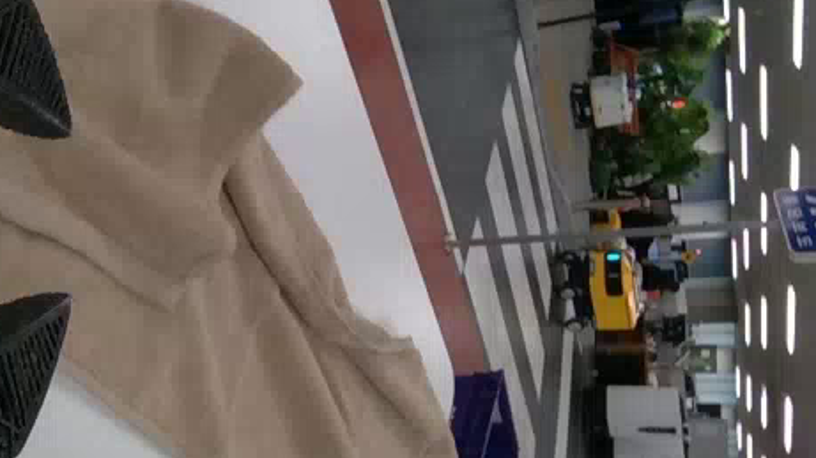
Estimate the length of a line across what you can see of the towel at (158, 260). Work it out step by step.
Actual size ≈ 21.1 cm
Edge pixels: (74, 378), (292, 75)
Size in the image = √((292 - 74)² + (378 - 75)²) = 373 px
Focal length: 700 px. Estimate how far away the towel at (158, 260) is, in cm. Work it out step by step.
Depth = focal length · actual size / size in the image = 700 · 21.1 / 373 = 39.6 cm
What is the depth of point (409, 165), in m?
3.353
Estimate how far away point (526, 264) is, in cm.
581.3
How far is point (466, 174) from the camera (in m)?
4.307
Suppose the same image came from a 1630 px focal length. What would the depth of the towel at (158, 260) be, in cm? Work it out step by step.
Depth = focal length · actual size / size in the image = 1630 · 21.1 / 373 = 92.2 cm
